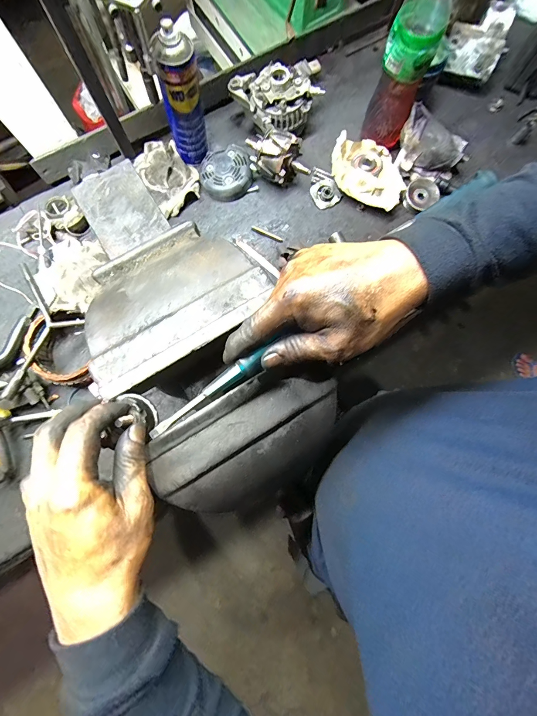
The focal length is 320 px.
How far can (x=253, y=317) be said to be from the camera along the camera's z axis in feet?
0.811

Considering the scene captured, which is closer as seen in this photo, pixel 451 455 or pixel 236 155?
pixel 451 455

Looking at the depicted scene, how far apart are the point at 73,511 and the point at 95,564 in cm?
3.8

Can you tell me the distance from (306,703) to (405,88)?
5.449 ft

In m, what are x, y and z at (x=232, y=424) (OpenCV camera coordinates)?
(-0.034, 0.062, 0.297)

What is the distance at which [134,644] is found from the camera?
20.9cm

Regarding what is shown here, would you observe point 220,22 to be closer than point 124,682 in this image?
No

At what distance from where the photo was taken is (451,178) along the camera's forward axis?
641mm

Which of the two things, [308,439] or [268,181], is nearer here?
[308,439]

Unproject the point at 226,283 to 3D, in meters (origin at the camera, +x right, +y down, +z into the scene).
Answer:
(-0.043, -0.077, 0.325)

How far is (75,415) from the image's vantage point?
25.7 cm

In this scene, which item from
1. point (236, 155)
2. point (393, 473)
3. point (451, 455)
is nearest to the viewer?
point (451, 455)

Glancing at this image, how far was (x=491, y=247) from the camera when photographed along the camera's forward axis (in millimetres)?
212

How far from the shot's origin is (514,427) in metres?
0.233

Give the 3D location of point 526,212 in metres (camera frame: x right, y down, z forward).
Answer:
(0.178, -0.100, 0.218)

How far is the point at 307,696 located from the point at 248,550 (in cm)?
46.0

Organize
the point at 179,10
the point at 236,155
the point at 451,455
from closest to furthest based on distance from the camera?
1. the point at 451,455
2. the point at 236,155
3. the point at 179,10

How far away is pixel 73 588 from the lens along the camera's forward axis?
0.672 feet

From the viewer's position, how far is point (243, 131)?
655 millimetres

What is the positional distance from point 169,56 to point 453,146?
1.803 ft

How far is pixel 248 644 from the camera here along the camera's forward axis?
1080mm

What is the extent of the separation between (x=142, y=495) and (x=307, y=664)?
128.8 centimetres

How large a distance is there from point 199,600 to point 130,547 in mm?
1155
